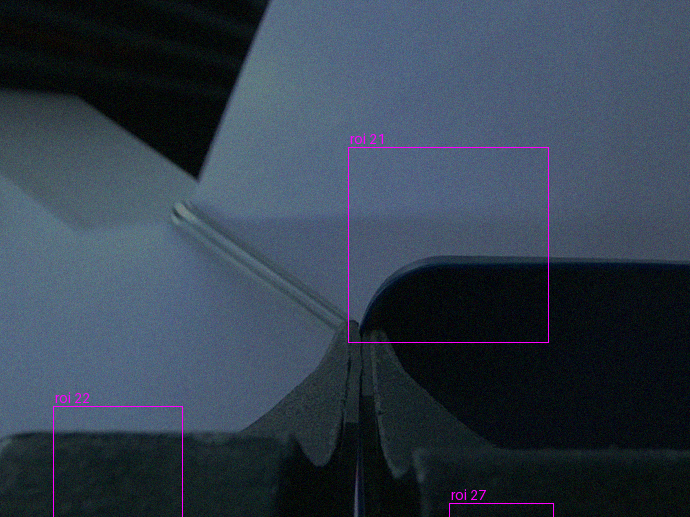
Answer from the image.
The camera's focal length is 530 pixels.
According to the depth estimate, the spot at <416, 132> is 727 mm from the camera.
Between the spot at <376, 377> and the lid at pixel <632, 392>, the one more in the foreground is the spot at <376, 377>.
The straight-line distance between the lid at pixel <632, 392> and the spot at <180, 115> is 2232 mm.
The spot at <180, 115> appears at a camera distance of 2165 mm.
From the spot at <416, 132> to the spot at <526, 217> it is 187 mm.
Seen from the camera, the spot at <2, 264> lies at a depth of 819 mm.
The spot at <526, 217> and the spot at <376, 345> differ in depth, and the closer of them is the spot at <376, 345>.
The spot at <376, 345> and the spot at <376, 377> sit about 22 mm from each other.
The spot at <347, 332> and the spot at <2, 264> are 859 mm apart.
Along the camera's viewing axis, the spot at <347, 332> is 136 mm out.
